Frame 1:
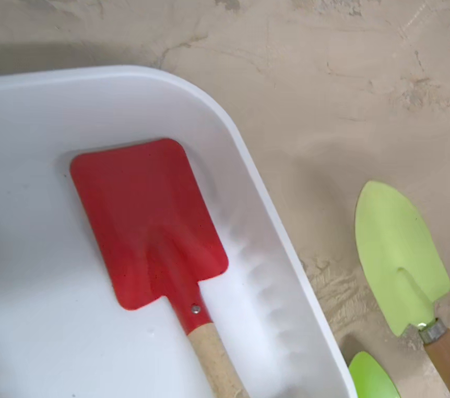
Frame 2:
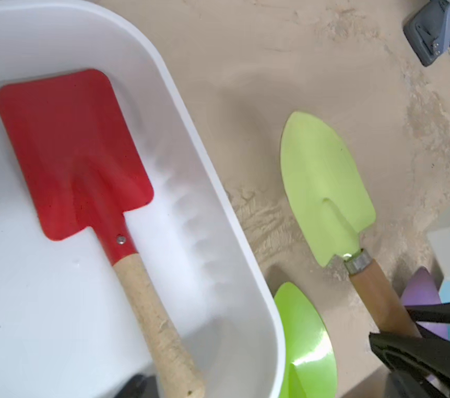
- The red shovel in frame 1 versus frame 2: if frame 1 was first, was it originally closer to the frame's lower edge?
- Yes.
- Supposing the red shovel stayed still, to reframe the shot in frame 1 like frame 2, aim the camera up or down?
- Down.
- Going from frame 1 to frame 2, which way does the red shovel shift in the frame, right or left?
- Left.
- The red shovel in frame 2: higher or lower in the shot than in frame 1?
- Higher.
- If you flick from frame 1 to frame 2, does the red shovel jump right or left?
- Left.
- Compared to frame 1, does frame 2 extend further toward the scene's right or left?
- Right.
